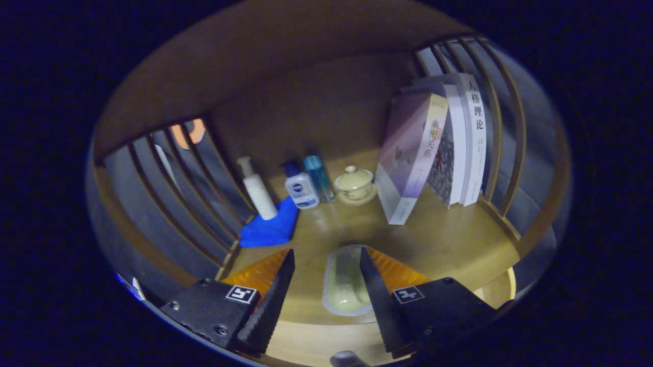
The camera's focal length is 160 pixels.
Who's farther from the camera here, the spot at 392,255 or the spot at 367,139? the spot at 367,139
Say which is more distant from the camera: the spot at 442,179 or the spot at 232,226. the spot at 232,226
Find the distance between the spot at 392,255 and the spot at 328,142. Use cm. No need to be exact. approximately 28 cm
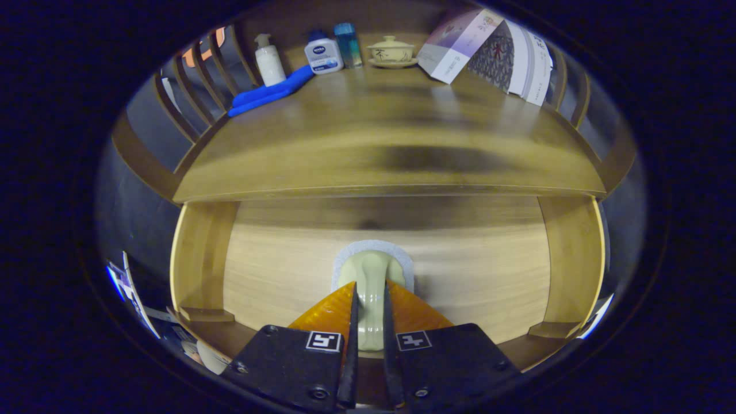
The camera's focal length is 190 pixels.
Say which is more distant from the camera: the spot at 367,180 or the spot at 320,281. the spot at 320,281
Find the distance between the spot at 367,180 and the spot at 445,303. Use cm. No need to be exact. approximately 18 cm
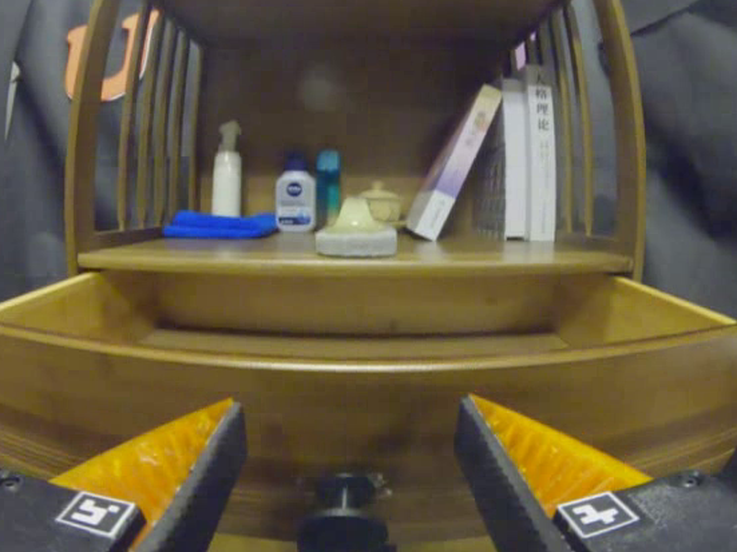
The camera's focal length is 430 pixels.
Say which is more distant from the camera: the spot at 506,92 or the spot at 218,159. the spot at 218,159
Find the distance between the spot at 218,159 and the spot at 205,378. Use cm. No need to be exact. approximately 54 cm
